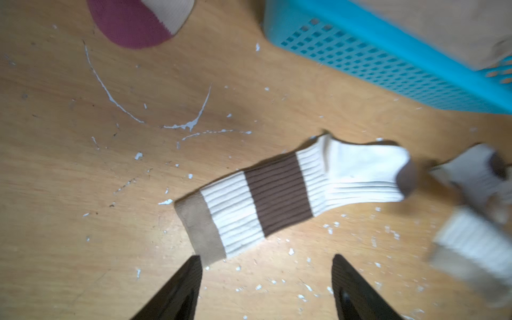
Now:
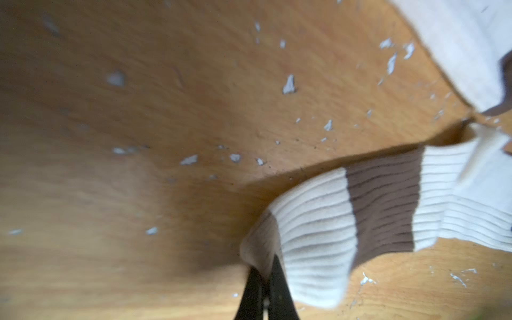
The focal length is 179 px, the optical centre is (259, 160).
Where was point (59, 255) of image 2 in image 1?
out of view
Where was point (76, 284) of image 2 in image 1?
out of view
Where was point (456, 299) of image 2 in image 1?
out of view
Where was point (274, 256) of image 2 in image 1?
moved
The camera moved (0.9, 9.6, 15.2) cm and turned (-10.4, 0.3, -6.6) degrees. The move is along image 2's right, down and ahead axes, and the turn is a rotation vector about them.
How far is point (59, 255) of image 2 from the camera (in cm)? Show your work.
In image 1: out of view, so can't triangulate
Depth by eye ≈ 7.2 cm
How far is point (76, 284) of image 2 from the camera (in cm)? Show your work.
In image 1: out of view, so can't triangulate
Depth by eye ≈ 7.8 cm
